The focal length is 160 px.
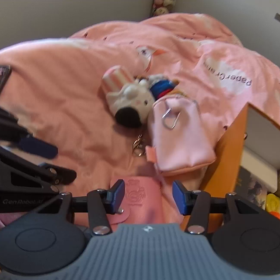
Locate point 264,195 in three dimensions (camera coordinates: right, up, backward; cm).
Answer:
(23.2, -10.2, -22.4)

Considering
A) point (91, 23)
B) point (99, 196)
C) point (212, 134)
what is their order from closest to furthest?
point (99, 196) < point (212, 134) < point (91, 23)

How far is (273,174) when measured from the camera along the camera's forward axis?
24.9cm

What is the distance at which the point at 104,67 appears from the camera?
282 mm

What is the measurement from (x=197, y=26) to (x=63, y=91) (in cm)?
79.0

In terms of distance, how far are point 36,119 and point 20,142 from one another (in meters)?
0.065

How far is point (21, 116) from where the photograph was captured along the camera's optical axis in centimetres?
16.8

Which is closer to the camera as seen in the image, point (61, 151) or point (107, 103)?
point (61, 151)

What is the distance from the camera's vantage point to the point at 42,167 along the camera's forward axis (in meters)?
0.115

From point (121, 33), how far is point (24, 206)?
546 mm

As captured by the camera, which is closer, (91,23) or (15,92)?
(15,92)

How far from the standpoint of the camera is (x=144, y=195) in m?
0.218

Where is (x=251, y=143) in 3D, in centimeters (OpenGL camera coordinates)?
(22.2, -0.5, -27.0)

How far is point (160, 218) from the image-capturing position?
20.3cm

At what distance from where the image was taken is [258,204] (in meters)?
0.212

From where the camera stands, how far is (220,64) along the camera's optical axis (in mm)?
444

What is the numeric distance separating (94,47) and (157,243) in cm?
34.6

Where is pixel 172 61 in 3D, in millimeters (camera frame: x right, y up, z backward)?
(88, 217, -407)

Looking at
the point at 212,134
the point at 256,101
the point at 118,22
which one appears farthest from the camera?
the point at 118,22

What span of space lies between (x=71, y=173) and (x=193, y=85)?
13.62 inches

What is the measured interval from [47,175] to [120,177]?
13.0 centimetres

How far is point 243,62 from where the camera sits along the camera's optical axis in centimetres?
42.5
